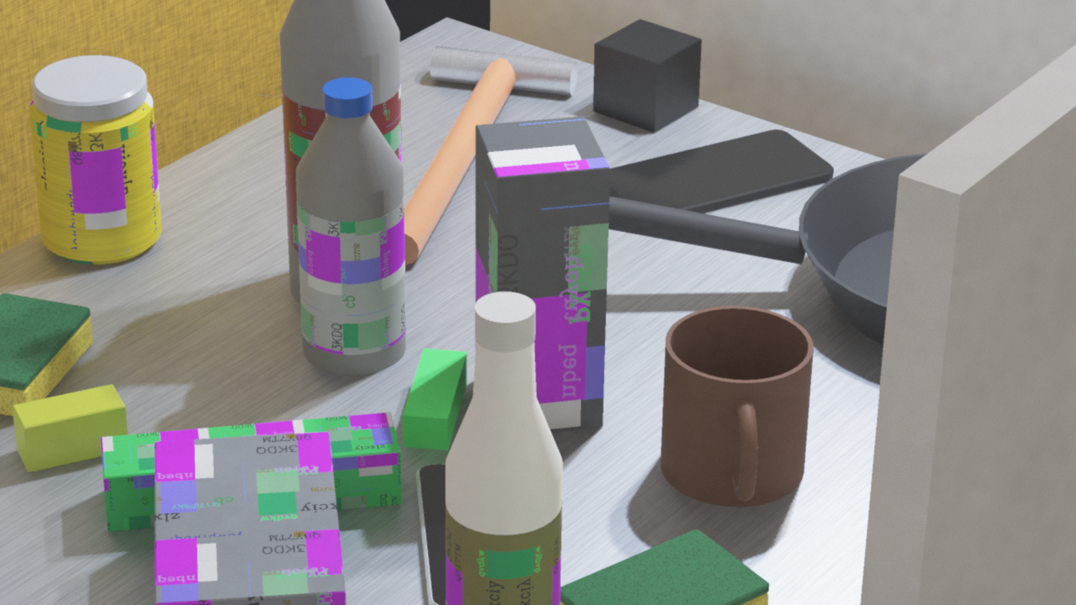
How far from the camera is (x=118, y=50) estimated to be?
2.063 m

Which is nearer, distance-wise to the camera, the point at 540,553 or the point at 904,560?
the point at 904,560

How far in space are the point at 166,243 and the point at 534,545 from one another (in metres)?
0.569

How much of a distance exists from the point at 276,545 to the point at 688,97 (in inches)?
27.57

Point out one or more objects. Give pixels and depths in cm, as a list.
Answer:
- phone (722,173): 192.2 cm
- sponge (38,346): 166.9 cm

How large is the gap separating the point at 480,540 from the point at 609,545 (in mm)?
199

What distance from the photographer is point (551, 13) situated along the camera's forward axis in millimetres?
2199

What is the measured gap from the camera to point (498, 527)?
1348mm

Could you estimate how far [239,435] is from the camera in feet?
5.134

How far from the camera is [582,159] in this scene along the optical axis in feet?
5.133

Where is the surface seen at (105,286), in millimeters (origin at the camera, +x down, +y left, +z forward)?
(-10, 289, 1788)

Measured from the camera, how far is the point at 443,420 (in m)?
1.612

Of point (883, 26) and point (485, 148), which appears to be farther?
point (883, 26)

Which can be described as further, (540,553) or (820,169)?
(820,169)

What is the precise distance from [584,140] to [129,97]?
1.145 ft

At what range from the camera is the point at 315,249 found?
1658mm

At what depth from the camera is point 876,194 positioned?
185.7cm

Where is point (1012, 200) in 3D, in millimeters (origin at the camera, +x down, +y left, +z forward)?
(-30, -140, 790)
